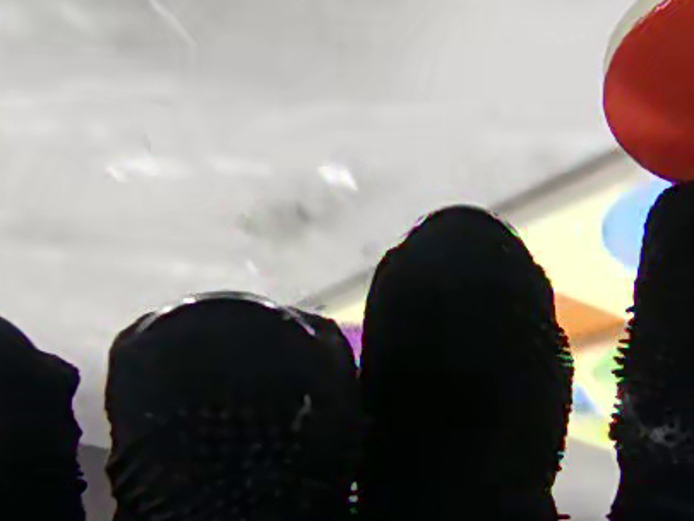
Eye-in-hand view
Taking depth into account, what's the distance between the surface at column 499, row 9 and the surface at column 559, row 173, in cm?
5

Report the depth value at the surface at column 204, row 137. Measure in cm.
19

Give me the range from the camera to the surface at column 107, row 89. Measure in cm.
18

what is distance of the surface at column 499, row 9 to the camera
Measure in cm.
14

